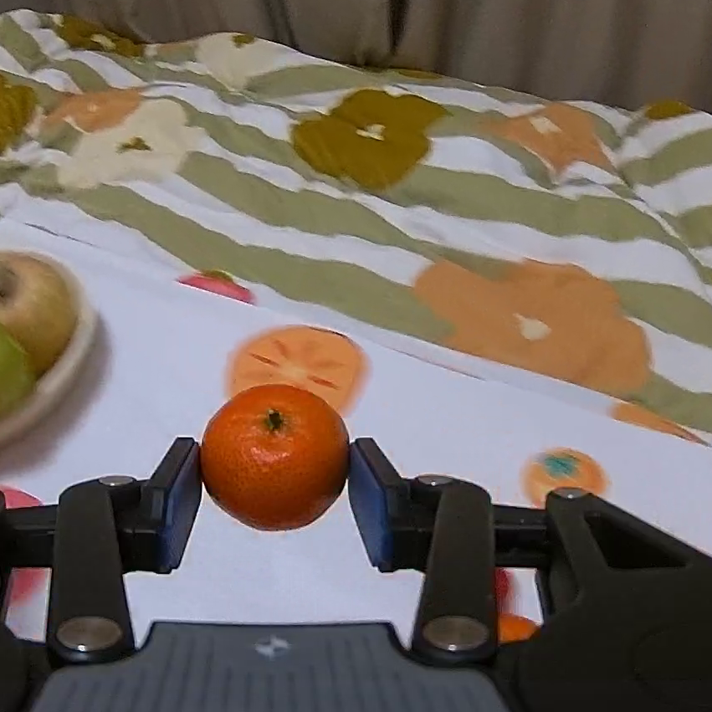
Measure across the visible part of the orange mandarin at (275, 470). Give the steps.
True size ≈ 3.4 cm
Edges: (275, 383), (275, 530)
Size in pixels = 530 - 383 = 147 px
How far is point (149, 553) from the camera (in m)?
0.094
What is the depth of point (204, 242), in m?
0.833
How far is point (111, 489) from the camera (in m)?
0.098
